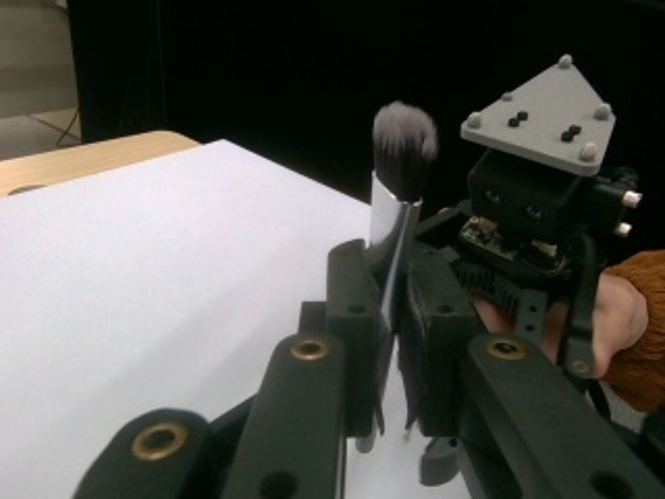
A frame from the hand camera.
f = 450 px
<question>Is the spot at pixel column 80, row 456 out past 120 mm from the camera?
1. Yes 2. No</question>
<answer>1.</answer>
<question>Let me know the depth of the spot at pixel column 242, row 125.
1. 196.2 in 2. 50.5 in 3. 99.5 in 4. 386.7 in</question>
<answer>2.</answer>
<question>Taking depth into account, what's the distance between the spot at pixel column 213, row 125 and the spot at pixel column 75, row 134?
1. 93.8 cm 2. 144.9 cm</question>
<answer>1.</answer>
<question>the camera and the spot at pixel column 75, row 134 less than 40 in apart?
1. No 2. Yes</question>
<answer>1.</answer>
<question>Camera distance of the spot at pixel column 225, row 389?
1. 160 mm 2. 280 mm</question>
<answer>2.</answer>
